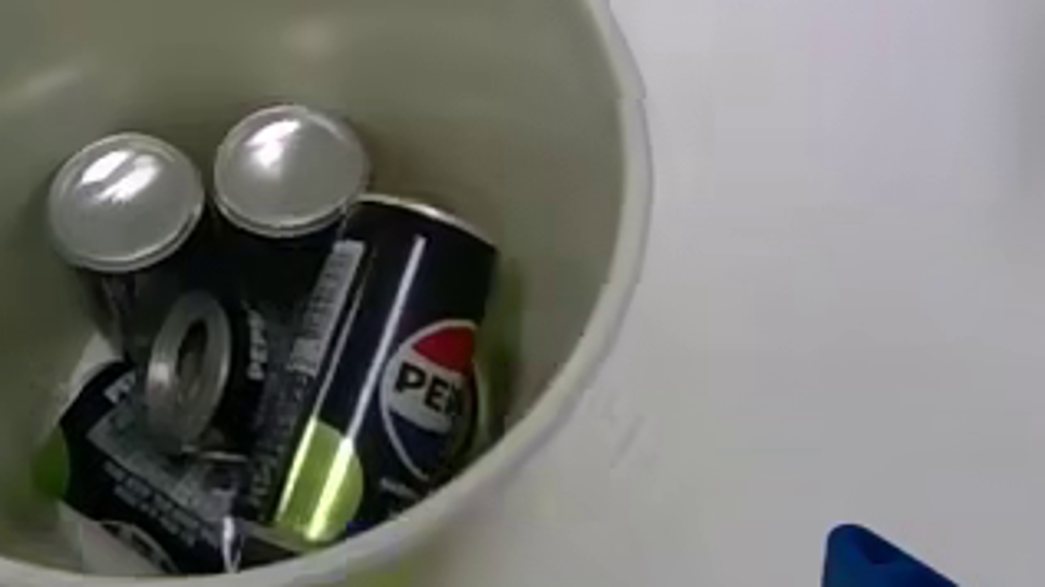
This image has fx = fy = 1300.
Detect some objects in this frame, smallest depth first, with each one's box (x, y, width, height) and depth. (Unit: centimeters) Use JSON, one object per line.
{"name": "black Pepsi can", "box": [237, 195, 261, 359], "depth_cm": 34.5}
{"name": "black Pepsi can", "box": [211, 106, 158, 224], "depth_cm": 38.5}
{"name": "black Pepsi can", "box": [46, 132, 158, 231], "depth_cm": 40.3}
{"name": "black Pepsi can", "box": [53, 363, 188, 214], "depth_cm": 41.5}

